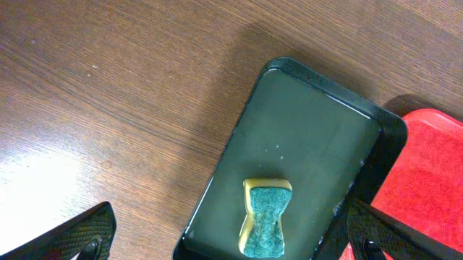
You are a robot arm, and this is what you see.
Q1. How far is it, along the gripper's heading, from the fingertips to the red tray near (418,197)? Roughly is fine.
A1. 7 inches

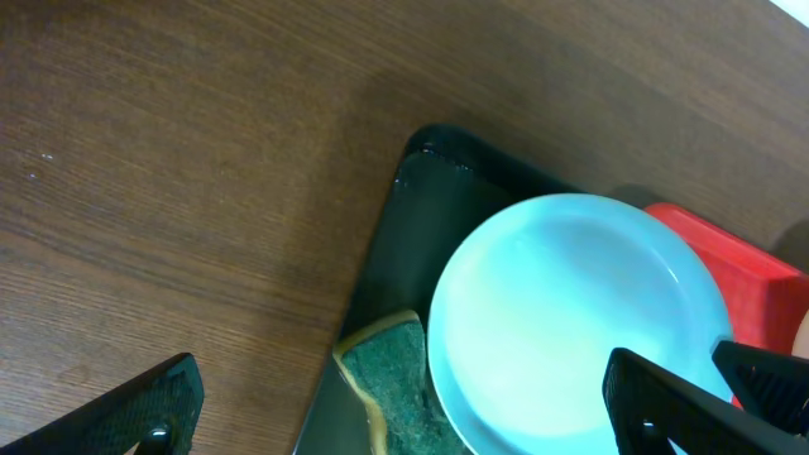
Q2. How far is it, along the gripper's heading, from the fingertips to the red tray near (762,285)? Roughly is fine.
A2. 9 inches

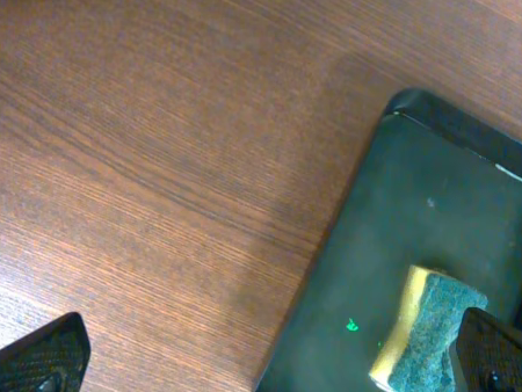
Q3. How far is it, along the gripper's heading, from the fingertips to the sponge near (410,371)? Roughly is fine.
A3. 4 inches

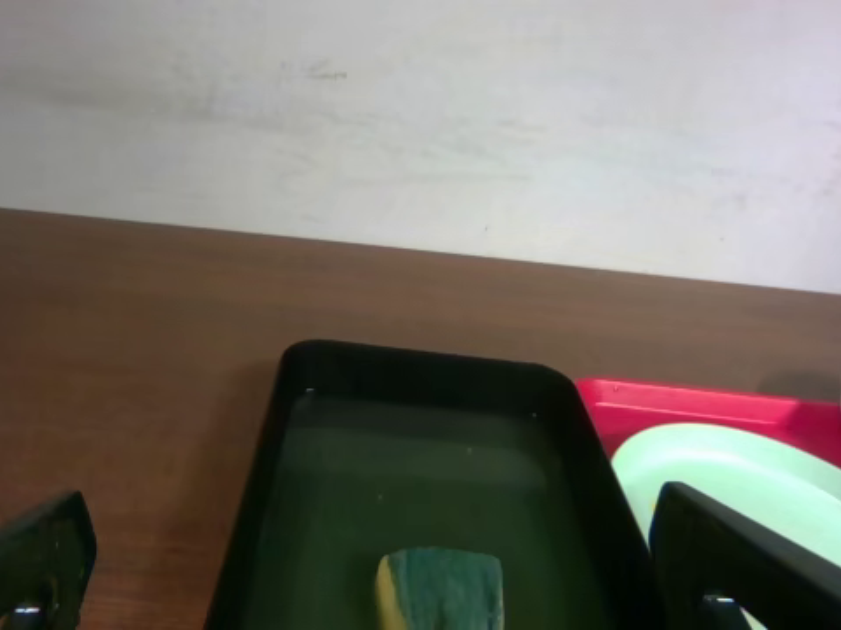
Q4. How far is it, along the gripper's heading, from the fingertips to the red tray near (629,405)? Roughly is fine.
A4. 11 inches

